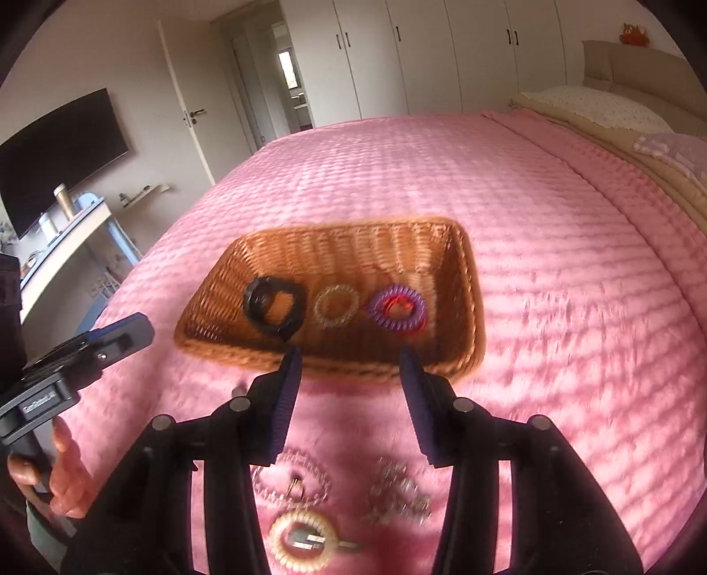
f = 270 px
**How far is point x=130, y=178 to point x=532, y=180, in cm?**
The distance is about 212.6cm.

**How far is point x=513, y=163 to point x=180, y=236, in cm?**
The distance is about 83.0cm.

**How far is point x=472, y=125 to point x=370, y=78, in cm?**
The distance is about 115.1cm.

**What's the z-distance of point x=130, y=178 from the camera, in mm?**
Roughly 1278mm.

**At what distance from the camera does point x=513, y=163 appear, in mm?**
The camera is 525mm from point x=513, y=163.

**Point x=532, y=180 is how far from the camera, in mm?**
Looks like 454mm.

